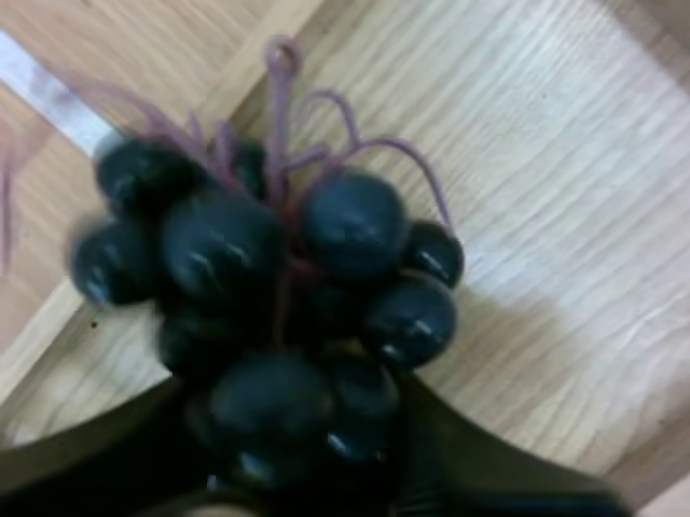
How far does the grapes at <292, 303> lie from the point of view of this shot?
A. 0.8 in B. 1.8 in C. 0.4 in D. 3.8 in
D
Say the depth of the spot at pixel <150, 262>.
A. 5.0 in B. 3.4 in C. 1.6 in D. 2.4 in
B
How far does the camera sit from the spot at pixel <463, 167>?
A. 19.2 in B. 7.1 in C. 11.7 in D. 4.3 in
D
